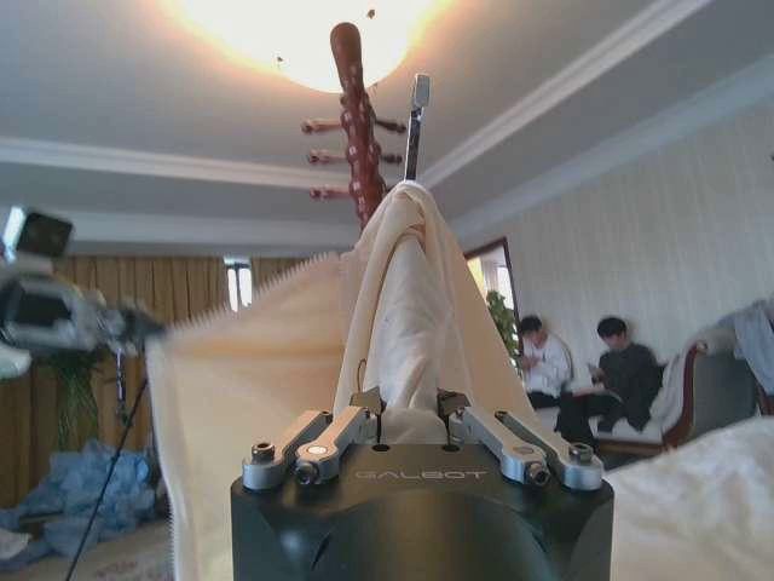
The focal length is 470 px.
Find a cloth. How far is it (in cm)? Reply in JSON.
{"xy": [547, 378], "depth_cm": 426.4}
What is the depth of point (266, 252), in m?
5.088
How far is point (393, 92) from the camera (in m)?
2.996
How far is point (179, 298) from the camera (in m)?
4.815
